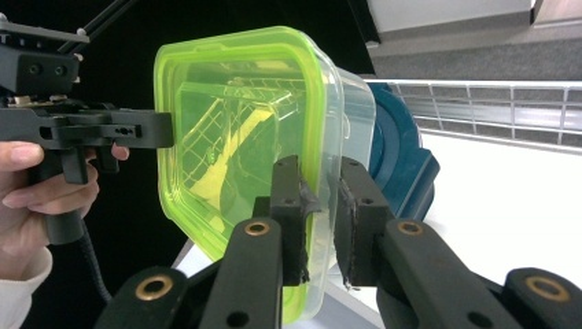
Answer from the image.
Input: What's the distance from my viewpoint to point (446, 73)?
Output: Looks like 136.1 cm.
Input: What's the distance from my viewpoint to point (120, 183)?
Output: Looks like 109.7 cm.
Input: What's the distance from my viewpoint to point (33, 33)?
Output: Looks like 20.7 cm.
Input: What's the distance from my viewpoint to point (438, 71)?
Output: Looks like 139.1 cm.
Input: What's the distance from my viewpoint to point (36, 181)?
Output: Looks like 22.1 cm.
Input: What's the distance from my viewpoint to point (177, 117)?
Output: Looks like 20.3 cm.
